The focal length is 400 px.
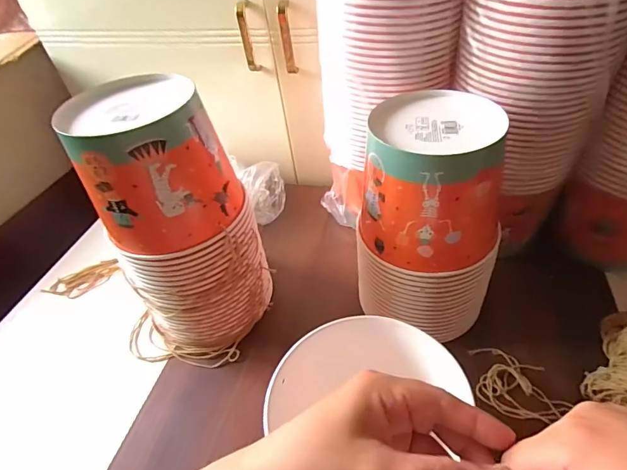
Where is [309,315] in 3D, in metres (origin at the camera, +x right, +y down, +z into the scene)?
(-0.005, 0.114, 0.557)

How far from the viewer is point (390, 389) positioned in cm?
21.3

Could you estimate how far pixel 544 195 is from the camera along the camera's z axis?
51.5cm

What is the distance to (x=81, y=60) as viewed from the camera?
0.924m

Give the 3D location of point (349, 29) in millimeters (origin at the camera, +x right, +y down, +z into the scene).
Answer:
(40, -223, 436)

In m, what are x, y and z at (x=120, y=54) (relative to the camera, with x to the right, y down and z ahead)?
(-0.452, -0.422, 0.973)

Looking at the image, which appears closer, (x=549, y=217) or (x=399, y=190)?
(x=399, y=190)

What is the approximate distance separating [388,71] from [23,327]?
0.622 metres

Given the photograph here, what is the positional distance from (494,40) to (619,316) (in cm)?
35.6

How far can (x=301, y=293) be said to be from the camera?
0.580 metres

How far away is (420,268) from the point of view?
407 millimetres

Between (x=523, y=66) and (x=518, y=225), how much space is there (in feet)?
0.741

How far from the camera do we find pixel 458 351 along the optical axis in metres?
0.477

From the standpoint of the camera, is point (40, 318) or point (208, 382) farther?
point (40, 318)

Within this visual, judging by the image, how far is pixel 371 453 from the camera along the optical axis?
0.620 ft

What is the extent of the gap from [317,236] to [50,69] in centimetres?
76.6

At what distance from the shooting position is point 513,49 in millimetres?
380

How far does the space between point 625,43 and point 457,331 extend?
348mm

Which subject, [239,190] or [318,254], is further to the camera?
[318,254]

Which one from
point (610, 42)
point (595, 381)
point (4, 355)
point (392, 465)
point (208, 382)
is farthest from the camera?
point (4, 355)

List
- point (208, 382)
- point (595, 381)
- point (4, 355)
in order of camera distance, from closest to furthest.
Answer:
1. point (595, 381)
2. point (208, 382)
3. point (4, 355)

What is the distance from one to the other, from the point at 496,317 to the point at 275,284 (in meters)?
0.309

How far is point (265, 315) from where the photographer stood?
557 millimetres
